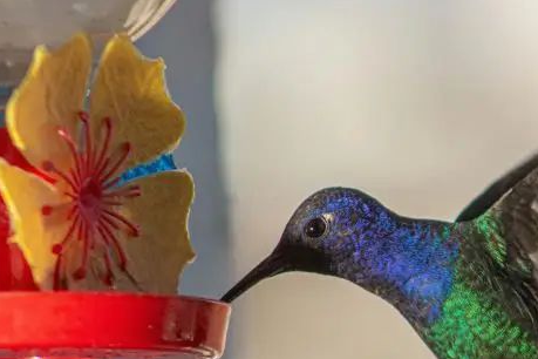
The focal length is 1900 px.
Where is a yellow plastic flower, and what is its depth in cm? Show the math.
Position in the image: (93, 168)
Endpoints: (76, 36), (114, 290)
Apparent size = sqrt((114 - 76)^2 + (290 - 36)^2) = 257 px
Real size ≈ 5.0 cm
Distance = focal length * real size / apparent size = 1900 * 5.0 / 257 = 37.0 cm
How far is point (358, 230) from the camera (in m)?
0.41
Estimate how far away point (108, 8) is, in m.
0.44
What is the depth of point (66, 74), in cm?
35.7
